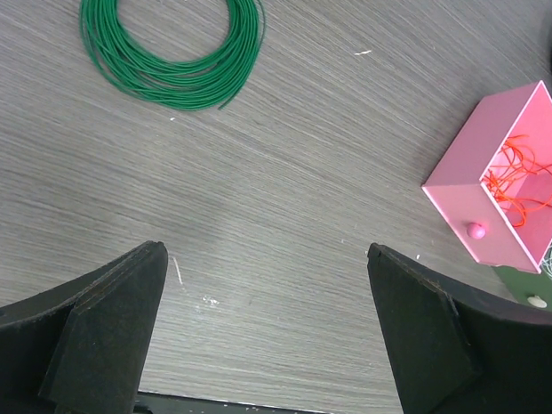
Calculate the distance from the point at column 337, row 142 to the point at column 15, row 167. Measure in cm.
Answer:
Around 27.4 centimeters.
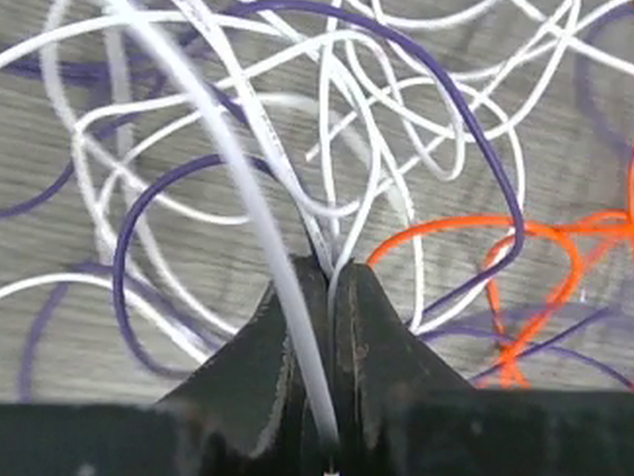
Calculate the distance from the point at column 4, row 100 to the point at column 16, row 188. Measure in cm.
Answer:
Around 2.1 centimeters.
